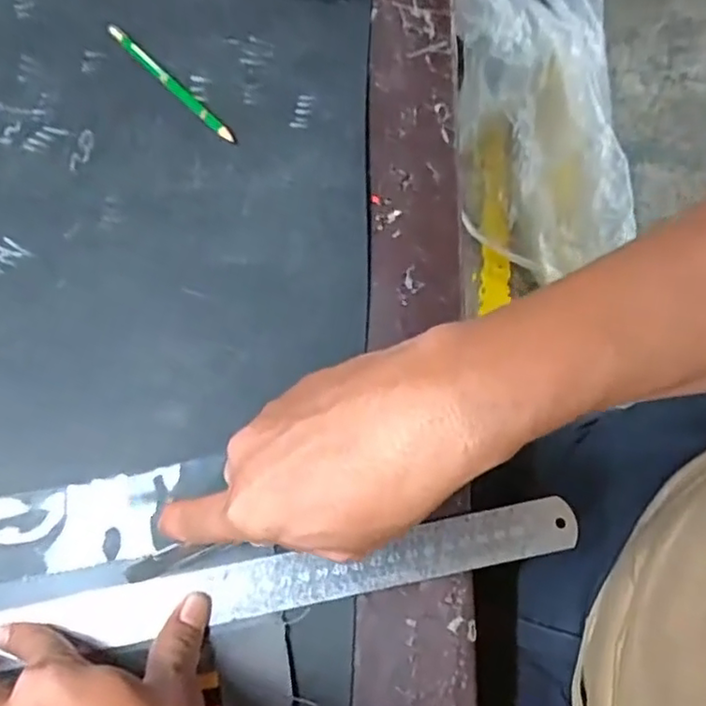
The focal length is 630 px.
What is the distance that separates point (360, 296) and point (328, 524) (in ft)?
0.602

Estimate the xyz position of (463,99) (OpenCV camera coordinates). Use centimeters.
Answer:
(21.5, -49.0, 122.1)

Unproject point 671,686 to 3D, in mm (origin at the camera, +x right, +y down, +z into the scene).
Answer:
(142, 148, 280)

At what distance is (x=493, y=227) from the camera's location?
1265mm

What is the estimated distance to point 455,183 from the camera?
16.98 inches

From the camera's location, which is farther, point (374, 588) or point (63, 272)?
point (63, 272)

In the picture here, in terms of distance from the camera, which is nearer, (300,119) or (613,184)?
(300,119)

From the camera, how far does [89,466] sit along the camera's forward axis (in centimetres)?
36.4

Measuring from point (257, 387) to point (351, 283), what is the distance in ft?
0.290

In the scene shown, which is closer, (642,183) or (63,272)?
(63,272)

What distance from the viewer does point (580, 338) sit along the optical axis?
0.238 metres

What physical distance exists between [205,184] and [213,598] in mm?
256

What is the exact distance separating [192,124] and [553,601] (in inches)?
15.75

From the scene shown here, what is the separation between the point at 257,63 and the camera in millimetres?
458

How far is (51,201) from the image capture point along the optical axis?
1.363 feet

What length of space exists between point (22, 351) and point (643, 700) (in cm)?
39.0

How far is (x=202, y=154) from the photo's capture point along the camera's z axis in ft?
1.391

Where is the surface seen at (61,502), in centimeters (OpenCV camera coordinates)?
(-16.4, 8.4, 35.6)

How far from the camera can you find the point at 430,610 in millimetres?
337

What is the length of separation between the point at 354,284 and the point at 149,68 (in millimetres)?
224

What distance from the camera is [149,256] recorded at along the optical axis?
40.6 cm

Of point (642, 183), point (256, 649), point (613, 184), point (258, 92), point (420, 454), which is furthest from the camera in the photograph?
point (642, 183)

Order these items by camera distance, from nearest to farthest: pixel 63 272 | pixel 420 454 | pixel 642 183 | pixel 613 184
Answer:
pixel 420 454, pixel 63 272, pixel 613 184, pixel 642 183
